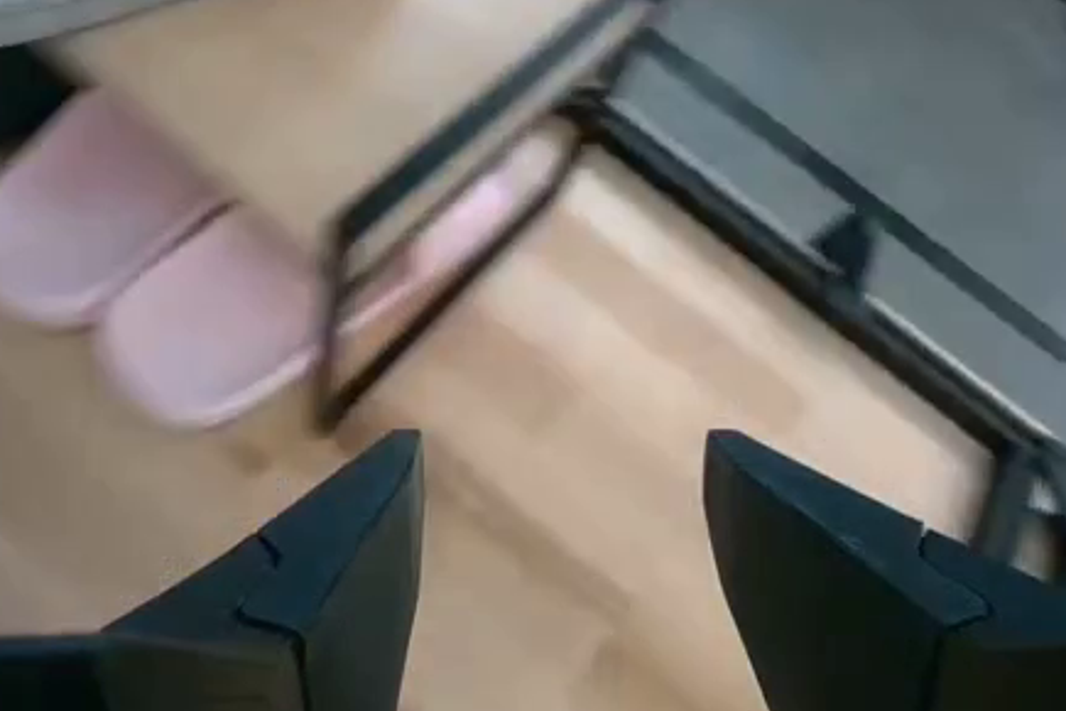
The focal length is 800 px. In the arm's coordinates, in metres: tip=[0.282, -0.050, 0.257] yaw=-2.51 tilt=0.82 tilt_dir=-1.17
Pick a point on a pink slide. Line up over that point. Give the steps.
Pink slide: at (96, 199)
Where the gripper would land: (386, 625)
Gap right in the image ≈ -0.152 m
Gap up in the image ≈ 0.184 m
Image right, in the arm's axes = (cos(yaw), sin(yaw)) = (cos(-2.51), sin(-2.51)) = (-0.807, -0.590)
Image up, in the arm's axes = (-sin(yaw), cos(yaw)) = (0.590, -0.807)
Move = gap right * image right + gap up * image up = -0.152 * (-0.807, -0.590) + 0.184 * (0.590, -0.807) = (0.231, -0.059) m
Goal = tip + move = (0.282, -0.050) + (0.231, -0.059) = (0.513, -0.109) m
Distance to move = sqrt(0.231^2 + (-0.059)^2) = 0.238 m
Already lined up (within 0.02 m)? 0.238 >= 0.02, so no
